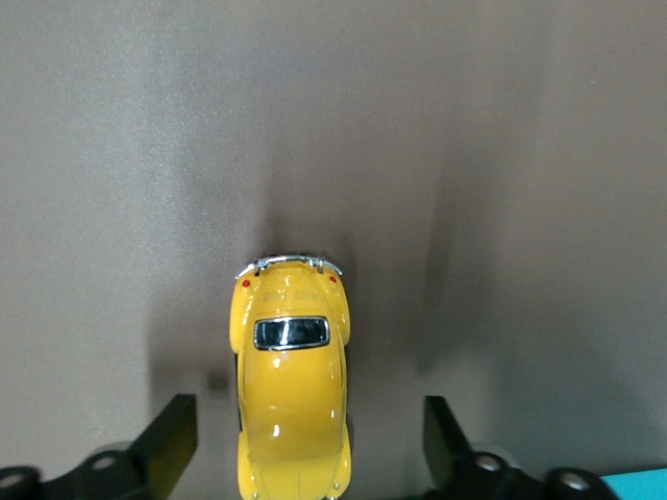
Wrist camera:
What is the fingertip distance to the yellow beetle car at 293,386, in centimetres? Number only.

3.6

